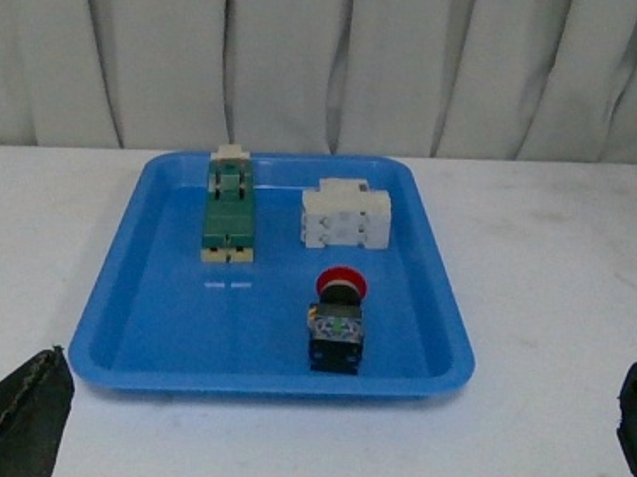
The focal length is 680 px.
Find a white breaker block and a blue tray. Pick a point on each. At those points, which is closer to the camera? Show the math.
White breaker block: pixel (347, 213), depth ~ 57.7 cm
Blue tray: pixel (174, 323), depth ~ 50.6 cm
Comparison: 50.6 < 57.7
Closer: blue tray
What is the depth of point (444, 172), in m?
0.725
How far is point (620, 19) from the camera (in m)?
0.641
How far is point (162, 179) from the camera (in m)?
0.651
